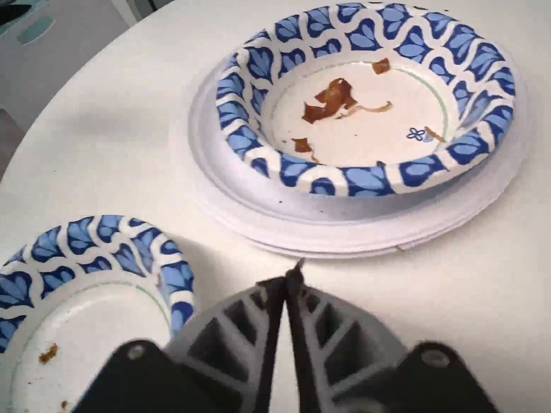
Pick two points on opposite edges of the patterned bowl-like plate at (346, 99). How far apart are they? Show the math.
Actual span ≈ 17.0 cm
Edge pixels: (216, 99), (514, 99)
Span in pixels = 514 - 216 = 298 px
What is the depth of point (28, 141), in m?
0.42
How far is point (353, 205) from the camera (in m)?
0.21
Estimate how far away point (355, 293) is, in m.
0.18
